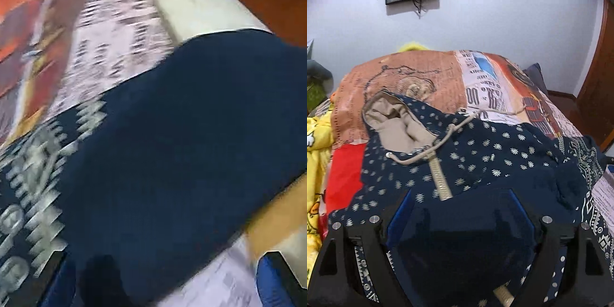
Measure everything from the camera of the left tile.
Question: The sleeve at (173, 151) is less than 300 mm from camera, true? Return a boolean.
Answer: true

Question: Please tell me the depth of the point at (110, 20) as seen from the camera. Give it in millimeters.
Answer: about 251 mm

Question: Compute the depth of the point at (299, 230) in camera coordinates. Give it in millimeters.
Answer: about 117 mm

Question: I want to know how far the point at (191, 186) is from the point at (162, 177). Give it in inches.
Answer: about 0.5 in

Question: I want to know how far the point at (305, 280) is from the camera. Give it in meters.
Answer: about 0.106 m

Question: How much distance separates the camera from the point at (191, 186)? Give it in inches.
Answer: about 5.2 in

